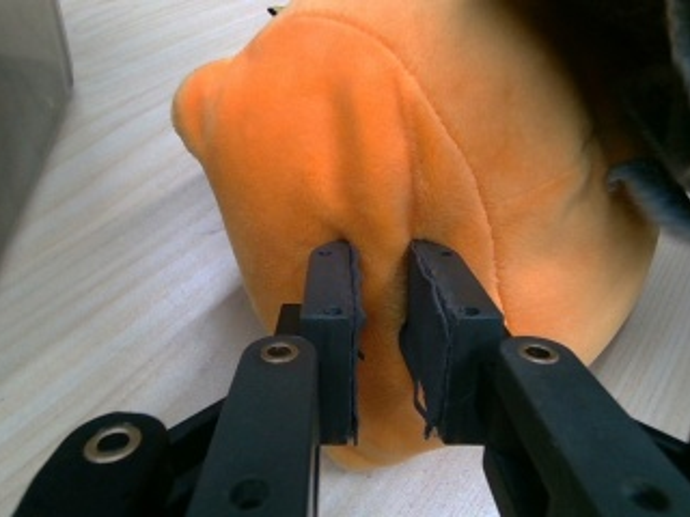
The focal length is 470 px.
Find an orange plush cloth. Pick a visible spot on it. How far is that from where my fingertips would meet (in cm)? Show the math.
Where the fingertips would meet: pixel (380, 289), depth ≈ 11.4 cm
Orange plush cloth: pixel (395, 123), depth ≈ 11.7 cm
Ahead = object depth - fingertip depth = 11.7 - 11.4 = 0.3 cm
Right of the fingertips ≈ 0.4 cm
Down from the fingertips ≈ -4.1 cm
Straight-line distance = sqrt(ahead^2 + right^2 + down^2) = sqrt(0.3^2 + 0.4^2 + (-4.1)^2) = 4.1 cm
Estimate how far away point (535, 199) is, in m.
0.125
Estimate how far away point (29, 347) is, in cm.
14.3
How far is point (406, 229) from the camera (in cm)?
10.5
